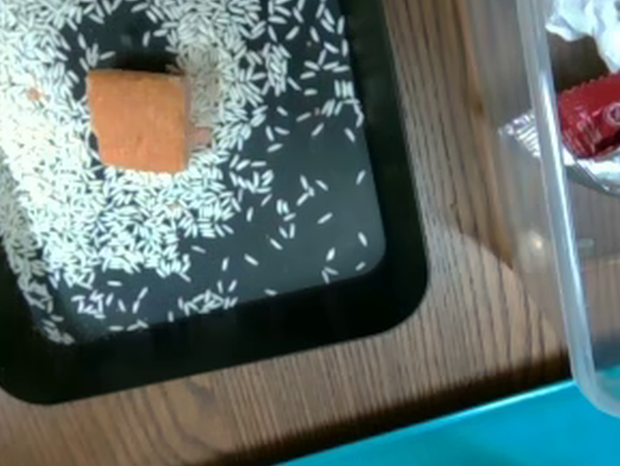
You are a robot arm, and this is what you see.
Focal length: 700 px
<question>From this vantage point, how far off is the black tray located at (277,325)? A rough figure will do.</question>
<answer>The camera is separated from the black tray located at (277,325) by 31 cm.</answer>
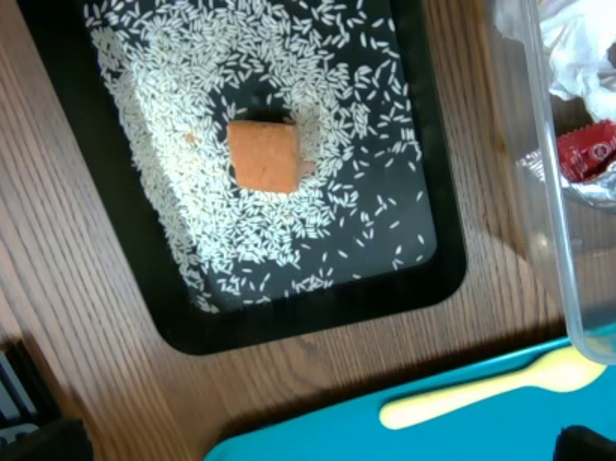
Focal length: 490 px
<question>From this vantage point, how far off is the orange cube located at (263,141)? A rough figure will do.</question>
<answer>The camera is separated from the orange cube located at (263,141) by 26 cm.</answer>
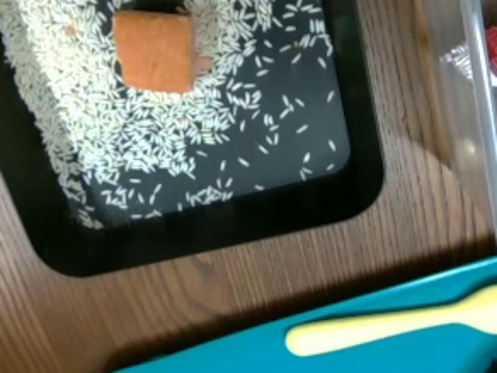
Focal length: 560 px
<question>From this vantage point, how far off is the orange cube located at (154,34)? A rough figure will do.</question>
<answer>The camera is separated from the orange cube located at (154,34) by 26 cm.</answer>
